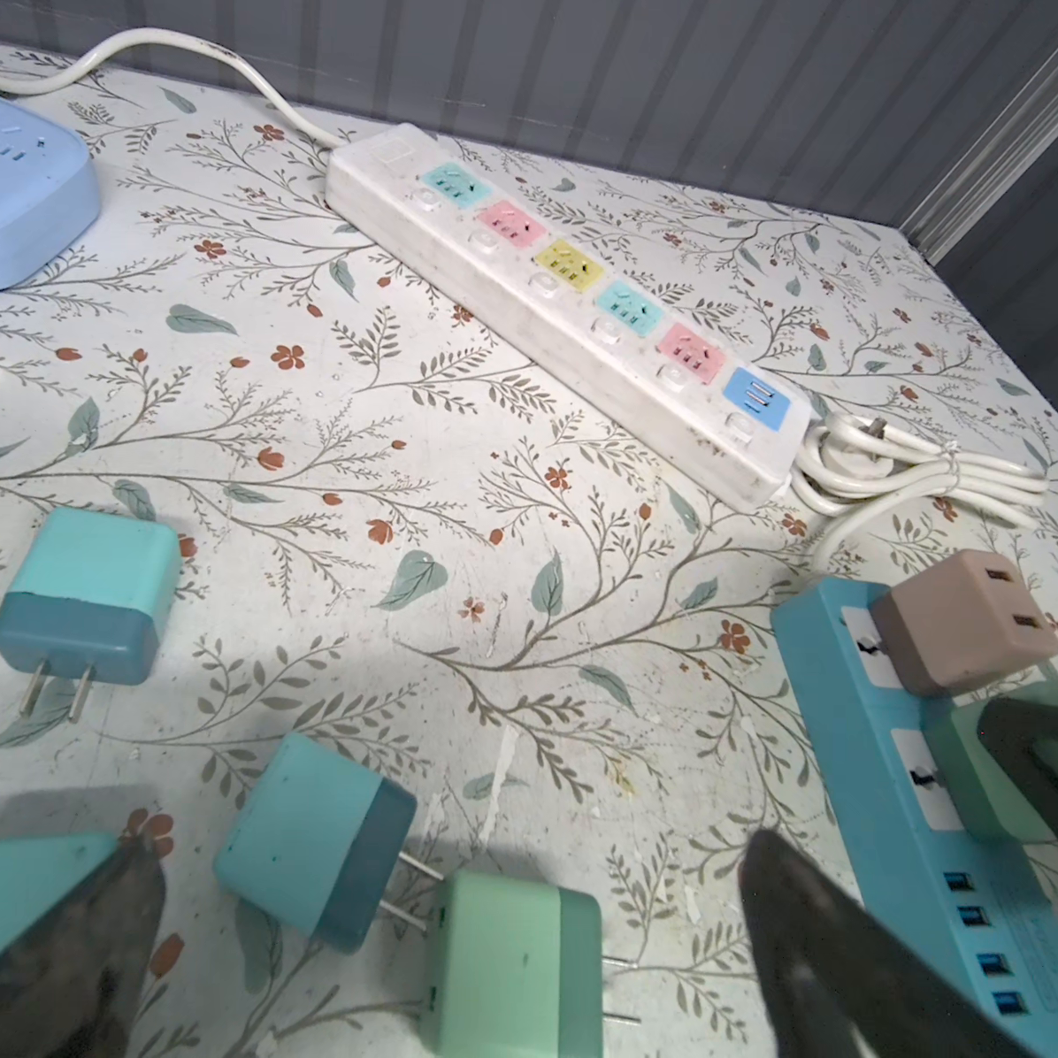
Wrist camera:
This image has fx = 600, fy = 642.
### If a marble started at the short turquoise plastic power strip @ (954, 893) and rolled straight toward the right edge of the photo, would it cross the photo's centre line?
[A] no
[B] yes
[A]

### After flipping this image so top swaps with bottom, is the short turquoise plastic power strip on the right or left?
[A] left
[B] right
[B]

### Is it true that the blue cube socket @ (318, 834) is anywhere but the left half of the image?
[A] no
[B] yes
[A]

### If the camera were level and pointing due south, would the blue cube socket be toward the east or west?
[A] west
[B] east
[B]

